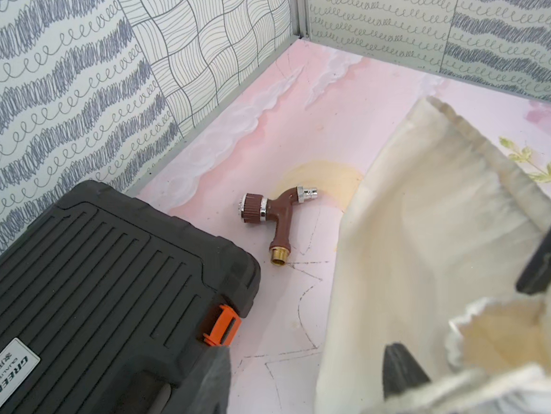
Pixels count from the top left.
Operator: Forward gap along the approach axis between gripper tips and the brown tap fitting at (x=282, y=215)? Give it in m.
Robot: 0.302
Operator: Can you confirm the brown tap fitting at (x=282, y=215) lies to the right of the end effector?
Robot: no
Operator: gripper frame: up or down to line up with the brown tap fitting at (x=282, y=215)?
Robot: down
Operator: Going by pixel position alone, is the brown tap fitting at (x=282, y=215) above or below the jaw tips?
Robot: above
